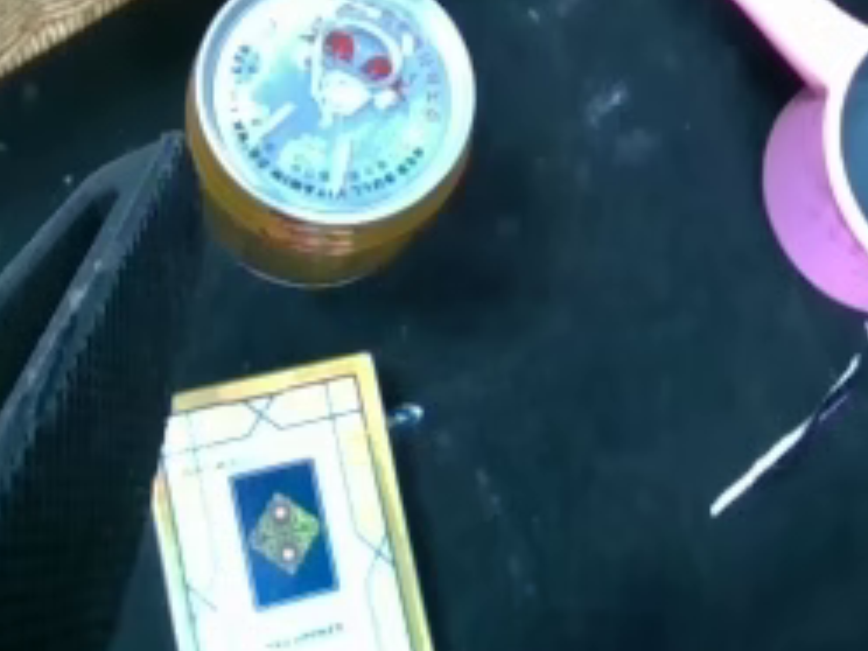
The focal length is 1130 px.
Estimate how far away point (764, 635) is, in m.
0.327
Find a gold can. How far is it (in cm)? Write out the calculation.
Location: (334, 92)
Opposite edges: (187, 122), (470, 122)
Apparent size = 470 − 187 = 283 px
Physical size ≈ 6.0 cm
Distance from the camera = focal length × physical size ÷ apparent size = 1130 × 6.0 ÷ 283 = 24.0 cm
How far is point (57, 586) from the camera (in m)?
0.083
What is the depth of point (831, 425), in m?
0.346
